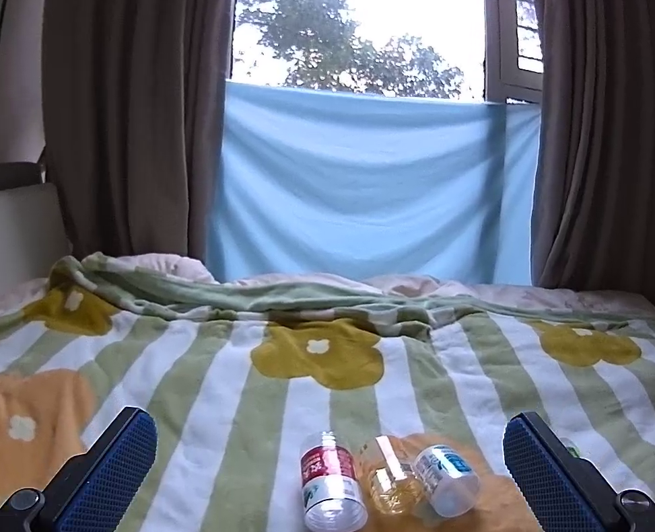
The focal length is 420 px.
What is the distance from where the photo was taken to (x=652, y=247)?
4.095ft

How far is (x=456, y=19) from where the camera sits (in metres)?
1.33

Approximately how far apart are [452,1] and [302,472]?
1.62 metres

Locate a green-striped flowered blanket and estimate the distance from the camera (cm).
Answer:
(211, 407), 61.0 cm

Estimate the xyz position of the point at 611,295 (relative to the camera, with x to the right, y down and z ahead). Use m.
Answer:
(0.968, 0.080, 1.181)

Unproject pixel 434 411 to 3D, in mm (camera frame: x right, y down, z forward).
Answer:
(178, 238, 644)

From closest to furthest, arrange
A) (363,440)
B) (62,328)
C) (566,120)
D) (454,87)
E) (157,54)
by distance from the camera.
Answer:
(363,440) → (62,328) → (157,54) → (566,120) → (454,87)

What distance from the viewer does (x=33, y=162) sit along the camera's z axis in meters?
1.15

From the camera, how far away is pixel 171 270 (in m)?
0.99

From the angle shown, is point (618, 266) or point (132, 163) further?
point (618, 266)

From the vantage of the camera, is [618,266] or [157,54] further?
[618,266]

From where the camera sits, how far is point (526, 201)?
53.65 inches

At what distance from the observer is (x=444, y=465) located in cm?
43.3

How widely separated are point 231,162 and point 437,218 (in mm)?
714

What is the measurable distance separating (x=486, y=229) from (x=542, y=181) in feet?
0.90

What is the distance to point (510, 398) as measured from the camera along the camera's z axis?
2.136 feet

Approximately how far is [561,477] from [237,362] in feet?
2.32

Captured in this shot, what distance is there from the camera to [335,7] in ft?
4.30
